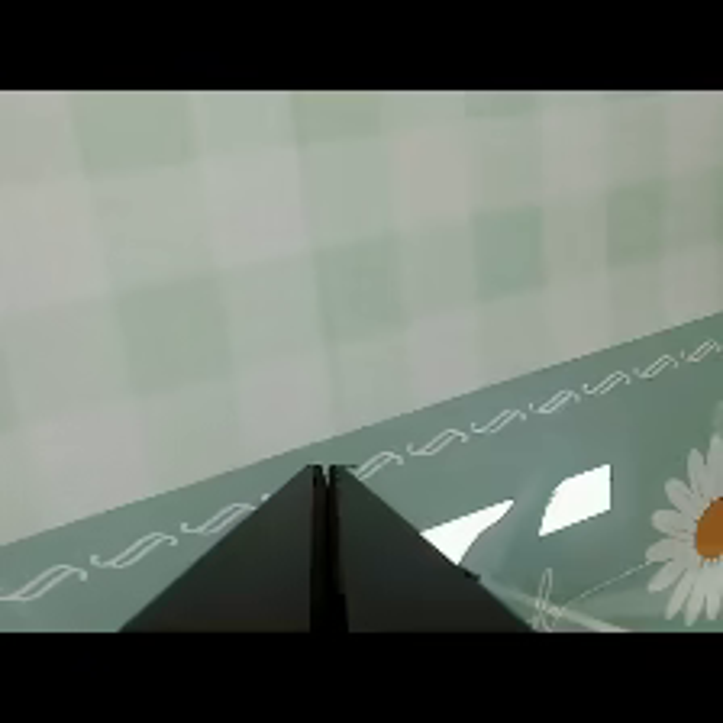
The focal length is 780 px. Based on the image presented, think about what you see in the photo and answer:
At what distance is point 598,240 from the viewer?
0.37 metres

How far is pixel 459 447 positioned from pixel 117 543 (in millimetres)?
157

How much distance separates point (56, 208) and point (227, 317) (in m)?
0.07

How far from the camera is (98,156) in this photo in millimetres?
260

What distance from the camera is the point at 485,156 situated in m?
0.33

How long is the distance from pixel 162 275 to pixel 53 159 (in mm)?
52

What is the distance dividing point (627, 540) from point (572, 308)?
0.461 feet

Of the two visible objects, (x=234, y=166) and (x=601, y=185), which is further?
(x=601, y=185)

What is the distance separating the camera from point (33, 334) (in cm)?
26.1

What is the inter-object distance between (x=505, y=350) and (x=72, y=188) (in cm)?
20.0

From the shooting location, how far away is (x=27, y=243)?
255 mm

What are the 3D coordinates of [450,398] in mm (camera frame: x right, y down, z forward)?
(51, 11, 350)

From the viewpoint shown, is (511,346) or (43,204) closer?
(43,204)

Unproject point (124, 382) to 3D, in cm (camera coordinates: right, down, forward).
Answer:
(-7.6, 0.3, 27.9)

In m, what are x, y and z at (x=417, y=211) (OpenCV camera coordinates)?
(0.033, -0.067, 0.321)

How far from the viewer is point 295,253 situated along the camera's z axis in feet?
0.98

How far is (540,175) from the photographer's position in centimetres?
34.7

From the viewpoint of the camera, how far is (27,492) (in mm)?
270

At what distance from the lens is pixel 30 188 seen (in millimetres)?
252

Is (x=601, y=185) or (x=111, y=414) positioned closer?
(x=111, y=414)

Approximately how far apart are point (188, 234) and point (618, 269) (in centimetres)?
21.7
